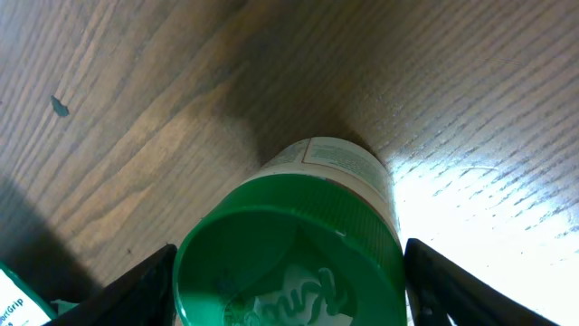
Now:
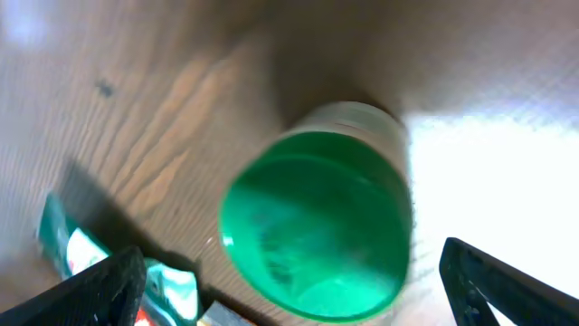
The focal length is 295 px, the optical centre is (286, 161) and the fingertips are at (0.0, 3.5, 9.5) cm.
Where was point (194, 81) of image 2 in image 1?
[167, 113]
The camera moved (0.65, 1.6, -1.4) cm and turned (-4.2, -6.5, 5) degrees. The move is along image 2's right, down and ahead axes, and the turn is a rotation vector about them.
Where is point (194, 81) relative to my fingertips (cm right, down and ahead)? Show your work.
In image 1: (167, 113)
Lens distortion: small
With the camera's turn undone = (167, 113) rotated by (4.2, 6.5, -5) degrees = (199, 102)
Disparity in y = 102 - 81 = 21 px
Pixels from centre = 102 - 161 = -59 px
Depth = (focal length × move down - pixels from centre × move ahead) / disparity = (295 × 1.6 - (-59) × (-1.4)) / 21 = (472 - 82.6) / 21 = 389.4 / 21 = 18.5 cm
Right of the camera = (x - centre x) × depth / focal length = (194 - 286) × 18.5 / 295 = -5.8 cm
Down from the camera = (y - centre y) × depth / focal length = (81 - 161) × 18.5 / 295 = -5.0 cm
Offset = (right, down, depth) - fingertips = (-5.8, -5.0, 18.5) - (0.0, 3.5, 9.5) = (-5.8, -8.5, 9.0) cm
Between the fingers? no
